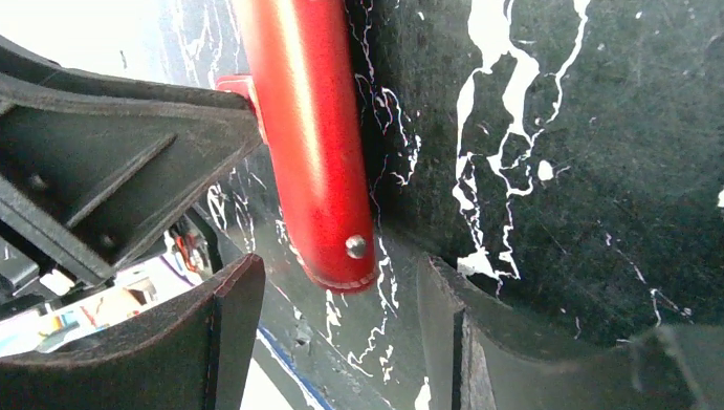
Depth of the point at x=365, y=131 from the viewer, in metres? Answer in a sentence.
From the lens, the point at x=365, y=131 is about 0.155 meters away.
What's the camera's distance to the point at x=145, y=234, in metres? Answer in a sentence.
The point at x=145, y=234 lies at roughly 0.171 meters from the camera.
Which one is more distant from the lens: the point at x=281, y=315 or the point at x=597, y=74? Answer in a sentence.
When the point at x=281, y=315 and the point at x=597, y=74 are compared by camera distance, the farther is the point at x=281, y=315.
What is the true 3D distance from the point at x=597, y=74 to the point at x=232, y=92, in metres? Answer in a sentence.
The point at x=597, y=74 and the point at x=232, y=92 are 0.135 meters apart.
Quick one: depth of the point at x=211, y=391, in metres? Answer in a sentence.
Seen from the camera, the point at x=211, y=391 lies at a depth of 0.096 meters.
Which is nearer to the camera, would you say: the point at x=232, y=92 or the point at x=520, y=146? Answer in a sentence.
Looking at the point at x=232, y=92 and the point at x=520, y=146, what sits nearer the lens is the point at x=520, y=146.
